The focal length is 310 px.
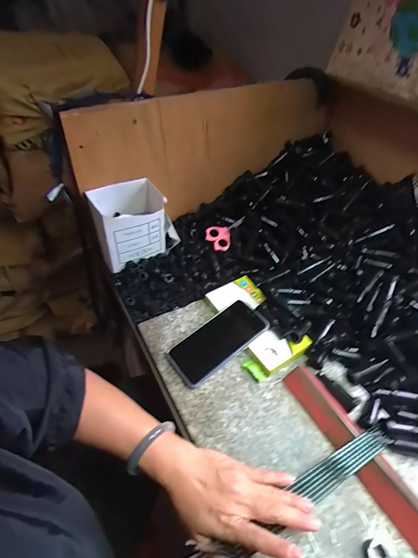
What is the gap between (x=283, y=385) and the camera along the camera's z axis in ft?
1.524

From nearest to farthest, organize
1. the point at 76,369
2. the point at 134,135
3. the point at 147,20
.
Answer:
1. the point at 76,369
2. the point at 147,20
3. the point at 134,135

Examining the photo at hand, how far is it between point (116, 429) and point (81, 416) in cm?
4.3

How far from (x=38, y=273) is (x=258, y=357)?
930 millimetres

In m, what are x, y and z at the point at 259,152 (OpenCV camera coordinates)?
(0.125, -0.314, 0.758)

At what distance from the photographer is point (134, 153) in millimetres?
555

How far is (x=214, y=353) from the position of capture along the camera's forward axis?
0.472m

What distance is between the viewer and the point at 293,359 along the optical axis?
48.6 centimetres

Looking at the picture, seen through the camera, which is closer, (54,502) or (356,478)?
(54,502)

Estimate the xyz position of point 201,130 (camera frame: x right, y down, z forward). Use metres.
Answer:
(-0.016, -0.294, 0.606)

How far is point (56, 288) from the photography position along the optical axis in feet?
3.784

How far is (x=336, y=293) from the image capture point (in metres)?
0.513

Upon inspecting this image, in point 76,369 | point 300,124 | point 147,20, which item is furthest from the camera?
point 300,124

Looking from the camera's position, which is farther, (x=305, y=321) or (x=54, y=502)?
(x=305, y=321)

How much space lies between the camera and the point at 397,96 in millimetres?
548

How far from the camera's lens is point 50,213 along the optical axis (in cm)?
87.3

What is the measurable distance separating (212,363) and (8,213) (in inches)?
31.97

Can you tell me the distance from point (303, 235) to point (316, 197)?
0.105m

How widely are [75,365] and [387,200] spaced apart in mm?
662

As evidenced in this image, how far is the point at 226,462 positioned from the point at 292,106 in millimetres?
738

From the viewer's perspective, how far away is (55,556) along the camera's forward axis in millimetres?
255

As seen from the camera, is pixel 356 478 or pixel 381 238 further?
pixel 381 238

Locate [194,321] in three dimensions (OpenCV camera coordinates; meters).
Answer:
(-0.025, 0.075, 0.540)
